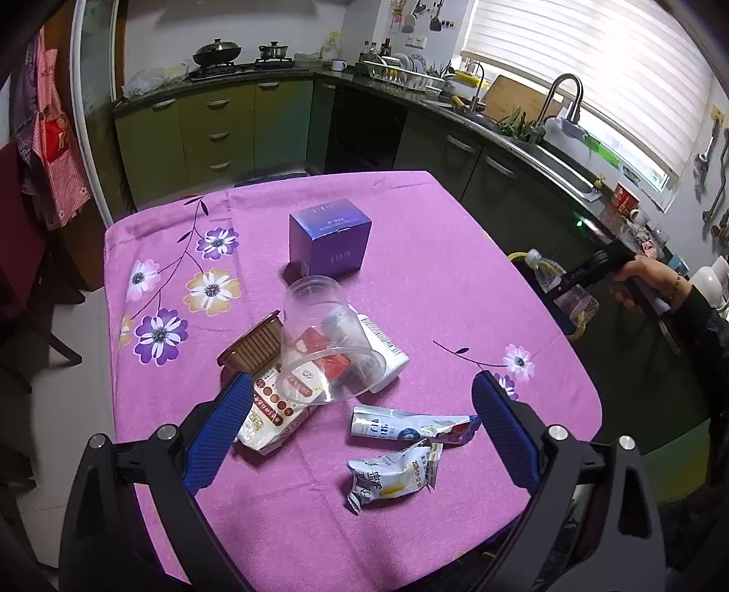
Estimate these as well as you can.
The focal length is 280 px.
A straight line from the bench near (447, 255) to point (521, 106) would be 48 inches long.
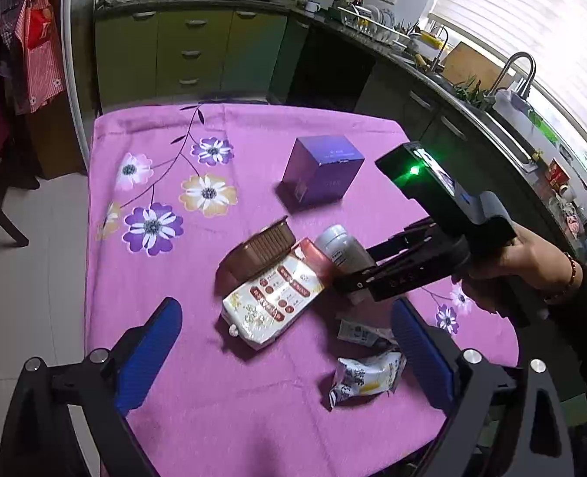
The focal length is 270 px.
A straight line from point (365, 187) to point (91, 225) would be 16 inches long.
